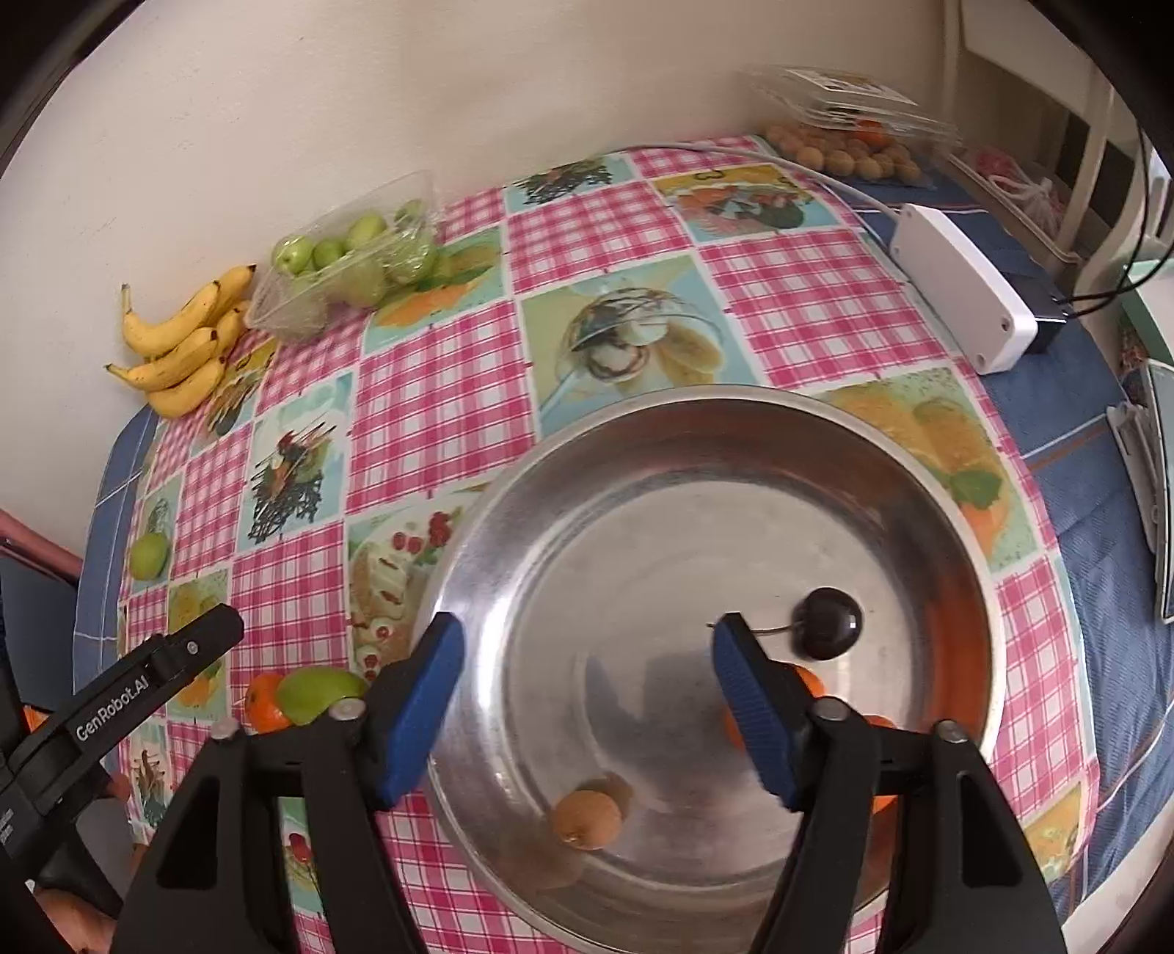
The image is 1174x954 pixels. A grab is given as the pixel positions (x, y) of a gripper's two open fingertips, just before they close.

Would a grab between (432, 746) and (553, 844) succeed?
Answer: No

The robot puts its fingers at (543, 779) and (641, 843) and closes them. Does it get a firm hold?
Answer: Yes

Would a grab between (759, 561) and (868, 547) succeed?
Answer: No

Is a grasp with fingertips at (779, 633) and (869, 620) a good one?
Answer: Yes

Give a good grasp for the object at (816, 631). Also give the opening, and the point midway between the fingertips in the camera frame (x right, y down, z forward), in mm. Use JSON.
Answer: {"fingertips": [[806, 568], [843, 682]], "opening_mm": 49, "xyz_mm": [94, 47, 154]}

